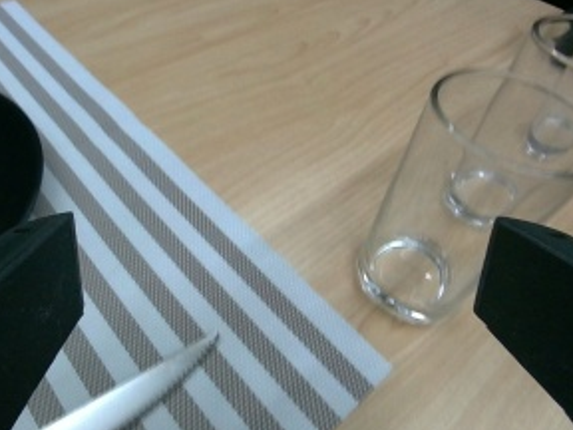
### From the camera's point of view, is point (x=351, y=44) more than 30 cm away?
yes

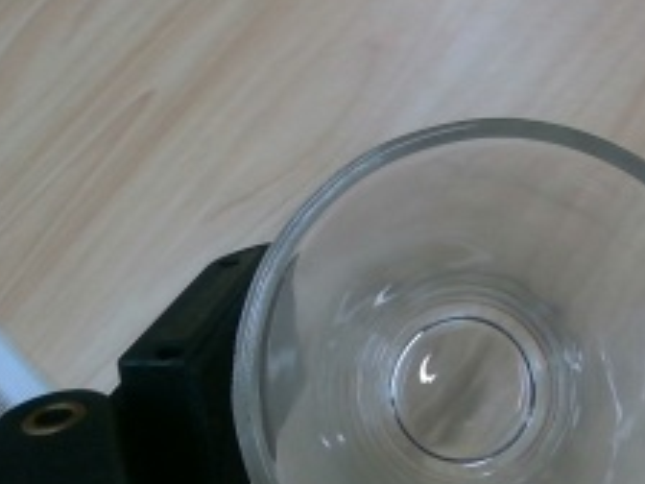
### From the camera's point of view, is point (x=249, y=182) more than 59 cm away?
no

